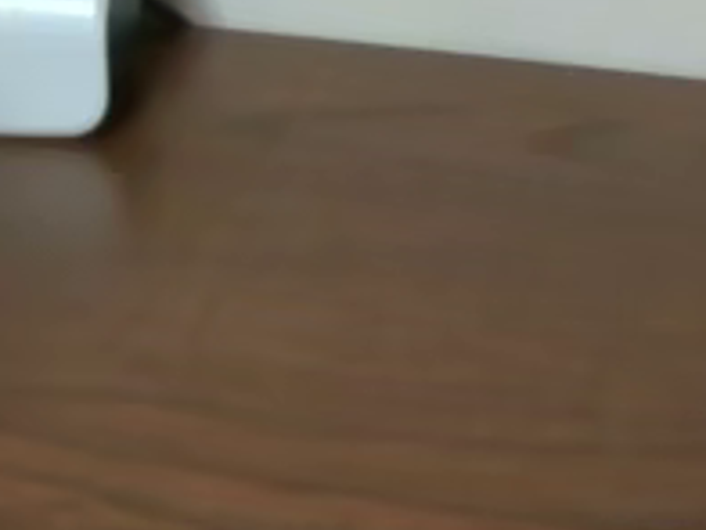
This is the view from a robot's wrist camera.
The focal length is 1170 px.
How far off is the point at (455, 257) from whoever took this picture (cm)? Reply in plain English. In camera coordinates, the point at (455, 257) has a depth of 44.2cm.
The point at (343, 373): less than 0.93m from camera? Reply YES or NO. YES
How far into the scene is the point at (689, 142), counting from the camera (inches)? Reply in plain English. The z-distance from the camera to the point at (689, 142) is 20.8in.
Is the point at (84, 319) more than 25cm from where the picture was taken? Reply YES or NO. YES
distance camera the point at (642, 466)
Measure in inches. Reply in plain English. The z-distance from the camera to the point at (642, 466) is 13.6in.
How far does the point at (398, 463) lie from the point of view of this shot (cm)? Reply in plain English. The point at (398, 463) sits 34.9cm from the camera.
